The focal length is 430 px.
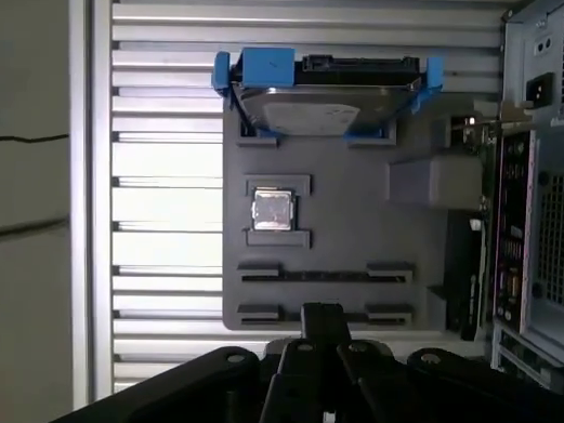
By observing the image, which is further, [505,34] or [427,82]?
[505,34]

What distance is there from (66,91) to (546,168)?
1.219m

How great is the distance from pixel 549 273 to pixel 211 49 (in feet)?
1.048

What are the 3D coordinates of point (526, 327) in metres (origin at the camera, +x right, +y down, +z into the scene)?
(0.185, 0.088, 0.319)

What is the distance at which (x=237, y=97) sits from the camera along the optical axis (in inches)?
9.61

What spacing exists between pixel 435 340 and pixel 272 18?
0.320m

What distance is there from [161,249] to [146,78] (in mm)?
150

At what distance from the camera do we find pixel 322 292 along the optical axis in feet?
1.224

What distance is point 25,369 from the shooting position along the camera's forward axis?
48.57 inches

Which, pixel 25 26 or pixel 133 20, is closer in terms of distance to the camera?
pixel 133 20

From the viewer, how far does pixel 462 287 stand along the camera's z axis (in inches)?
12.22

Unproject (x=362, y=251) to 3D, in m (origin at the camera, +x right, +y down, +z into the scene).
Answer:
(0.070, 0.035, 0.371)

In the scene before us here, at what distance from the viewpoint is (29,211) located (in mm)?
1202

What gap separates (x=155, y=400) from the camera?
91 millimetres

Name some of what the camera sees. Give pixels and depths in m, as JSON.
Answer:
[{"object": "processor chip", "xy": [272, 210], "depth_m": 0.359}, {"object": "grey tray", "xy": [356, 234], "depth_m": 0.370}, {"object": "hard drive", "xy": [318, 110], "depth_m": 0.264}]

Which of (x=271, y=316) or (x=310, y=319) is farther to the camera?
(x=271, y=316)

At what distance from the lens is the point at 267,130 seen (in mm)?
335

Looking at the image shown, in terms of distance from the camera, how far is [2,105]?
1184 mm
